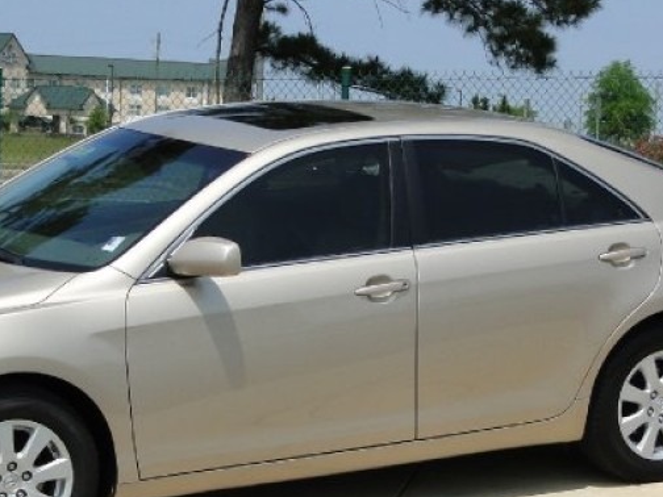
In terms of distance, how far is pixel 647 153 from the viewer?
52.2 feet

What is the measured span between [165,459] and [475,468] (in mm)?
2030

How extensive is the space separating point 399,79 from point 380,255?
1016 cm

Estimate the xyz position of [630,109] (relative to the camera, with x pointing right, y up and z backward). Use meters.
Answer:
(2.57, 1.19, -15.30)

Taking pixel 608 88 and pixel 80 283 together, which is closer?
pixel 80 283

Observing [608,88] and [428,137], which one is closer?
[428,137]

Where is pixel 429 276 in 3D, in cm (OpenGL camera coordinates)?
(39, -11, -701)

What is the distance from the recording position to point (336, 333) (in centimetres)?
679

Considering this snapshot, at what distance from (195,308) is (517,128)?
186cm

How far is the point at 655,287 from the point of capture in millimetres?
7487

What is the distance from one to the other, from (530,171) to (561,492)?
1.40 m

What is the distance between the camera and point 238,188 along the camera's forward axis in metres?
6.84

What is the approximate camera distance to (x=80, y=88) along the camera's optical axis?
18565 mm

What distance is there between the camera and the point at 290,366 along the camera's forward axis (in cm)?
668

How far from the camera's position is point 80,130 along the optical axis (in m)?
20.3

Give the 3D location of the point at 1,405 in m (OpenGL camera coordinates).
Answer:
(-1.16, -0.55, -6.12)

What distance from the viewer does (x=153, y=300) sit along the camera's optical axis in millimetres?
6472

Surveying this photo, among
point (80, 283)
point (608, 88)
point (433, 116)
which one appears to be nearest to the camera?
point (80, 283)

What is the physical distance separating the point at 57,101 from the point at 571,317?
13.7m

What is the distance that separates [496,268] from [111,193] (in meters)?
1.60

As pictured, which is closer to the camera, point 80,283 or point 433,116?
point 80,283

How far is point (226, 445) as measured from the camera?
6599 millimetres

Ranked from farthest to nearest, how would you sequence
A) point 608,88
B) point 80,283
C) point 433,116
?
point 608,88 → point 433,116 → point 80,283
